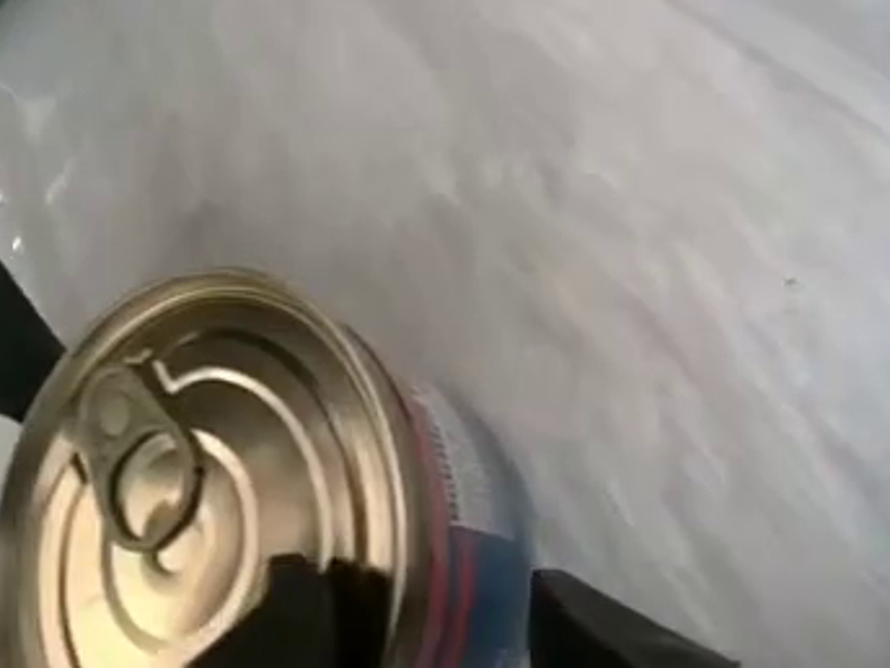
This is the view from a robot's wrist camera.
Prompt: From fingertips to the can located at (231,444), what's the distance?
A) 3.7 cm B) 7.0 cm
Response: A

